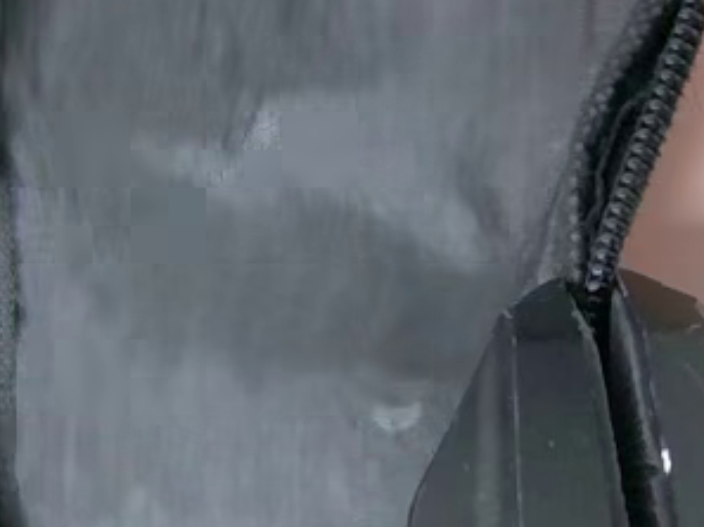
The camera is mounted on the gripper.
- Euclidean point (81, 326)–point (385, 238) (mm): 69
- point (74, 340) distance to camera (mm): 171
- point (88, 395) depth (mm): 166
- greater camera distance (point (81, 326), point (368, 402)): point (81, 326)
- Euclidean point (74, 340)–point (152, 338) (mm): 23
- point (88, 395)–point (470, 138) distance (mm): 86
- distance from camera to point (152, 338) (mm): 155
